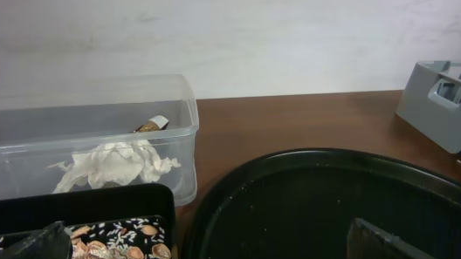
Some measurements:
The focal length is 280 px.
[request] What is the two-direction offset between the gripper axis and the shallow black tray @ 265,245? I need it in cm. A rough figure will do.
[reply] 6 right and 16 down
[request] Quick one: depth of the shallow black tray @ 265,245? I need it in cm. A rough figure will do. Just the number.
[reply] 30
